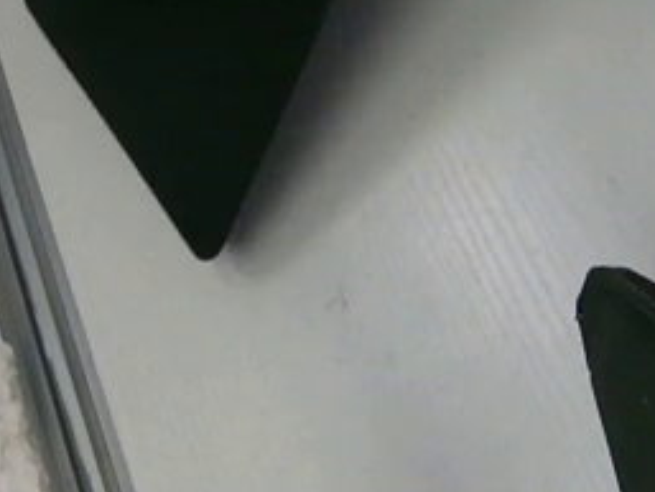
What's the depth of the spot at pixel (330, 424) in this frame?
36.0 centimeters
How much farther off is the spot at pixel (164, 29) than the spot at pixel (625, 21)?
11.3 centimeters
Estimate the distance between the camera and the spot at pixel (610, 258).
31.7 centimeters
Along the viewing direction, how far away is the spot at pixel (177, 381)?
40.0 centimeters
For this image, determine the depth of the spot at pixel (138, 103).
43.7 centimeters
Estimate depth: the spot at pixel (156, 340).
40.9 centimeters
